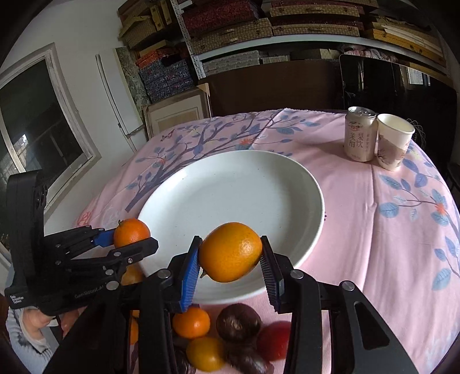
Pretend the robot grabs the big orange at (230, 251) and brings it to the drink can at (360, 140). Does the gripper carry it left or right in the frame?
(a) right (b) left
Answer:
a
Given that the white plate at (266, 191) won't move, must the drink can at (360, 140) go left or right to reach it?
(a) left (b) right
Answer:
a
is the big orange at (230, 251) too wide for a gripper opening of 6.7 cm?
(a) Yes (b) No
Answer:
b
Up or down: where is the white plate at (266, 191) in the image relative to the big orange at (230, 251)?
(a) down (b) up
Answer:
b
Suppose the big orange at (230, 251) doesn't move. Would the white plate at (266, 191) have to travel farther from the camera or closer to the camera to reach it?
(a) closer (b) farther
Answer:
a
Judging by the image, which way, down or up, should the big orange at (230, 251) go to reach the drink can at (360, 140)?
(a) up (b) down
Answer:
a
The big orange at (230, 251) is the goal; which way does the drink can at (360, 140) move relative to the camera: farther or closer?
(a) farther (b) closer
Answer:
b
